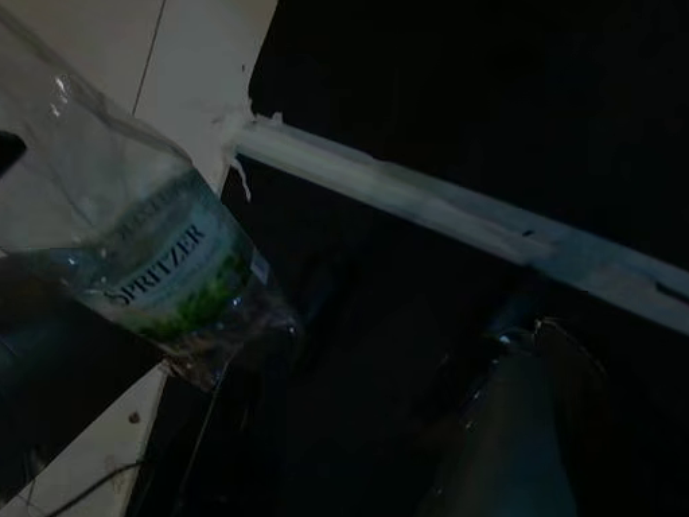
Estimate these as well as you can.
Could you check if the point at (412, 217) is closer to the camera than 130 centimeters? True or false?
Answer:
true
Could you check if the point at (307, 121) is closer to the camera than 95 centimeters? True or false?
Answer:
true
Could you check if the point at (618, 226) is closer to the camera than 30 centimeters? True or false?
Answer:
false
Could you check if the point at (407, 156) is closer to the camera than 37 centimeters? True or false?
Answer:
false
Could you check if the point at (688, 272) is closer to the camera than 100 centimeters? True or false?
Answer:
true
